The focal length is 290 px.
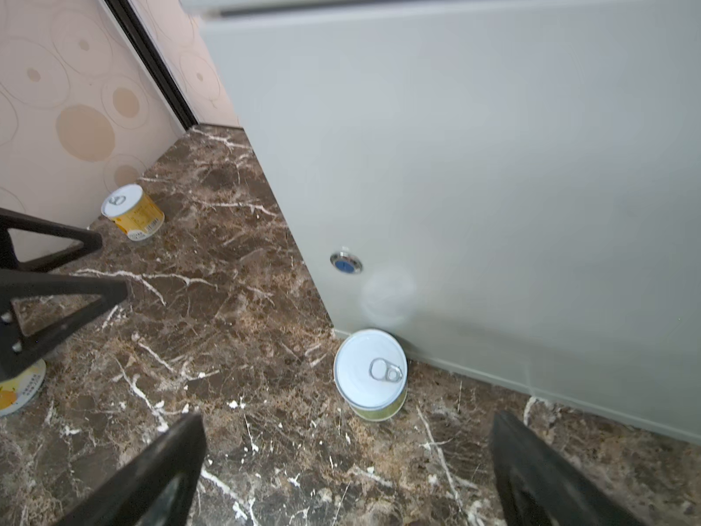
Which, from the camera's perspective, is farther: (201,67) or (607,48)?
(201,67)

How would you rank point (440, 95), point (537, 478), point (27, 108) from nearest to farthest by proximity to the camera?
point (537, 478) < point (440, 95) < point (27, 108)

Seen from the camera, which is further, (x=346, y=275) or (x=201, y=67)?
(x=201, y=67)

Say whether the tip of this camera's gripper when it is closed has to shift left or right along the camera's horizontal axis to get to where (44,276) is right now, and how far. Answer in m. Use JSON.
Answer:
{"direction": "left", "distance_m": 0.194}

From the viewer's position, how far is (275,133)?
15.6 centimetres

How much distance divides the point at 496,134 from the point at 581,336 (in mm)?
171

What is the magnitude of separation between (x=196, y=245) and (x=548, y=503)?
0.560m

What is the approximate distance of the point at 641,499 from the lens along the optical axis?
0.868 feet

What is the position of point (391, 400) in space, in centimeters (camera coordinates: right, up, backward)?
(3.8, -12.2, -28.1)

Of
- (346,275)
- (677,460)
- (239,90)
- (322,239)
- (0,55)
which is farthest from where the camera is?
(0,55)

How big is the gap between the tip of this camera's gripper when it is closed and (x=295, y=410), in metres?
0.284

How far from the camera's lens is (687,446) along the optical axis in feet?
0.918

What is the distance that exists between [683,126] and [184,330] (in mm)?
503

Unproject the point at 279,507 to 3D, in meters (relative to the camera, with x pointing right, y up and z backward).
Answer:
(-0.072, -0.232, -0.301)

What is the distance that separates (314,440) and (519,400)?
0.225 metres

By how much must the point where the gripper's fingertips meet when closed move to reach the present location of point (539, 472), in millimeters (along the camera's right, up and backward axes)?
(47, 3, 24)

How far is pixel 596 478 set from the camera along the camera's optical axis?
0.907 feet

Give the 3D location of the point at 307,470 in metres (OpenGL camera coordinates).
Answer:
(-0.045, -0.206, -0.314)

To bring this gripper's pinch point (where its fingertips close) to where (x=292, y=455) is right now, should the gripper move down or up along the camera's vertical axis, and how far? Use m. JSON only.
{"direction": "down", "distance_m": 0.148}

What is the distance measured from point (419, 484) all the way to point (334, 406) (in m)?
0.110

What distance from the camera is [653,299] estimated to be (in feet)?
0.536

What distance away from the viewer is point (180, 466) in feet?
0.267

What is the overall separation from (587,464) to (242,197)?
60.2cm

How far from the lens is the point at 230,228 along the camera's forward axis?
0.533m

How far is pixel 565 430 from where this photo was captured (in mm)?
299

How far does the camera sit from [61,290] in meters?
0.192

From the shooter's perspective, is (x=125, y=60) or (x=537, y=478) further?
(x=125, y=60)
